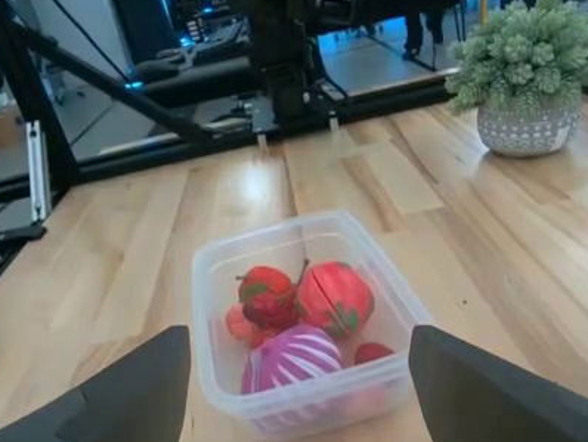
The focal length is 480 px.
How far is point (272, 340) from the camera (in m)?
0.257
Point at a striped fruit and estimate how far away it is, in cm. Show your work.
Pixel: (333, 294)
Endpoints: (301, 281), (370, 315)
Size in pixels = √((370 − 301)² + (315 − 281)²) = 77 px
True size ≈ 4.9 cm
Depth = focal length × true size / size in pixels = 480 × 4.9 / 77 = 30.5 cm
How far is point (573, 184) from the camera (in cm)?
42.3
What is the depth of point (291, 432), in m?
0.256
